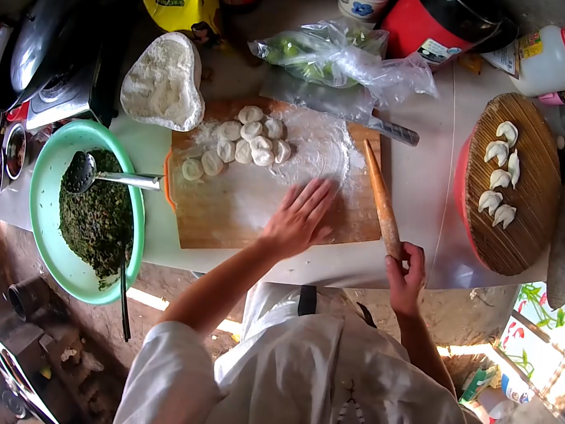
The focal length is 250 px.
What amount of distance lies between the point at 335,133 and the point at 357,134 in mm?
43

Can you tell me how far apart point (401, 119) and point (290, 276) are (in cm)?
39.7

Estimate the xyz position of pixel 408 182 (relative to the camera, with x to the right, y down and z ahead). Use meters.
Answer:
(0.259, -0.063, 0.476)

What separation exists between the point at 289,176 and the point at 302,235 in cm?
10.7

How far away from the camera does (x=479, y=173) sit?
330 millimetres

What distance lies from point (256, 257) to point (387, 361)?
0.249 metres

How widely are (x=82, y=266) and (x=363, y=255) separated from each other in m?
0.657

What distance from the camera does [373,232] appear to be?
472 mm

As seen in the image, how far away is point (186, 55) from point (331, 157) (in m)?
0.335

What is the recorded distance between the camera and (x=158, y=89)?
39.7 centimetres

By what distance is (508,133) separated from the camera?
300mm

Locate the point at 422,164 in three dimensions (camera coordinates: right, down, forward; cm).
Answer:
(29.7, -10.2, 47.2)

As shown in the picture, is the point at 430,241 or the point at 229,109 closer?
the point at 229,109

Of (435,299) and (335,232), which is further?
(435,299)

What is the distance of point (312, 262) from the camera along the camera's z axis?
504 millimetres

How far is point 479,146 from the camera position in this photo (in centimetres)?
32.2

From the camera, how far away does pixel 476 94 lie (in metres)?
0.435

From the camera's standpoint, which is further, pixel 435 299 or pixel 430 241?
pixel 435 299

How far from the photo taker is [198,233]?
0.475m

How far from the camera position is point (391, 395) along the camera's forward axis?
18.9 cm

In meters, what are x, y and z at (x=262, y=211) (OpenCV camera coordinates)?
(-0.036, -0.001, 0.463)
